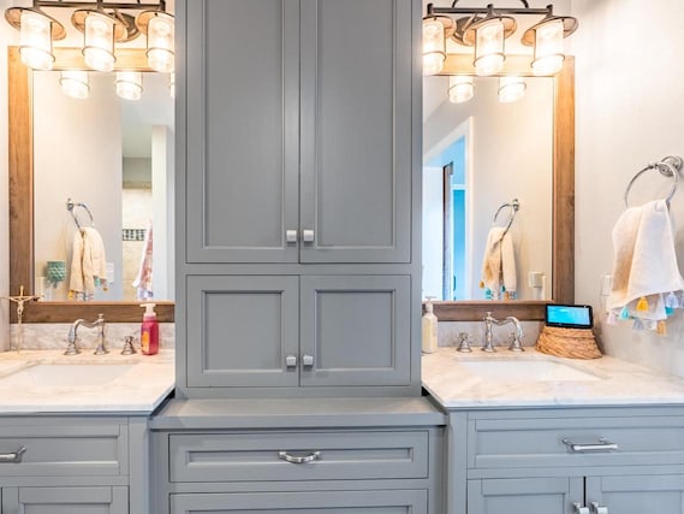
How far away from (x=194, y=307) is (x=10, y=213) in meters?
1.06

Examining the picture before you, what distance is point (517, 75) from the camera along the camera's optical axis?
6.02ft

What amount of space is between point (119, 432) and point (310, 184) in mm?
919

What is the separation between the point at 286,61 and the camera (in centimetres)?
127

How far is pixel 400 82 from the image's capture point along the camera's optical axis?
1307 mm

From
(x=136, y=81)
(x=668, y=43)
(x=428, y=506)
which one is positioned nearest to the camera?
(x=428, y=506)

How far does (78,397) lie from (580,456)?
4.85 feet

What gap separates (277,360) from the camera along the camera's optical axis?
130 centimetres

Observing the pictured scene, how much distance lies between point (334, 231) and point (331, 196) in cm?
12

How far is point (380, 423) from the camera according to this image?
1184 millimetres

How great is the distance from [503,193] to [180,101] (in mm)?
1409

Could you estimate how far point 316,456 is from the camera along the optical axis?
1.17m

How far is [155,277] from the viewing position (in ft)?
5.60

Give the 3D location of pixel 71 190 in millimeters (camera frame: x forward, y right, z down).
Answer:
(1677, -1186, -289)

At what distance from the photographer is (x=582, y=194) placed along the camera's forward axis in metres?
1.81

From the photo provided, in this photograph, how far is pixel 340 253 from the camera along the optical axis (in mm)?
1296

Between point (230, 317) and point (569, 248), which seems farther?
point (569, 248)

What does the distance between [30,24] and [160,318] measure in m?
1.27

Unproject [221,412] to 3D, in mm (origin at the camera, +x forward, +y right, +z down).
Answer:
(1175, -364, 467)

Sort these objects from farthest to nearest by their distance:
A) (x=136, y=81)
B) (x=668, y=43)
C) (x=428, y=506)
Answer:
(x=136, y=81), (x=668, y=43), (x=428, y=506)

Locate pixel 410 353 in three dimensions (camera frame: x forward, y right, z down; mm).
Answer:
(1328, 225, 320)

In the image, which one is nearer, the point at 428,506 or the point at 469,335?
the point at 428,506

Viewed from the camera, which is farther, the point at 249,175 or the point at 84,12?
the point at 84,12
